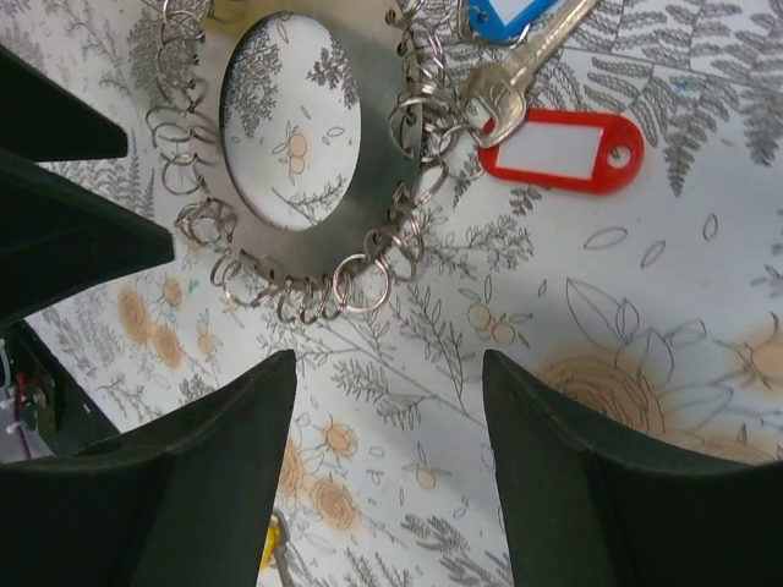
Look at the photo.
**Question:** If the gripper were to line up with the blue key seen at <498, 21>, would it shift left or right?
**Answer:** right

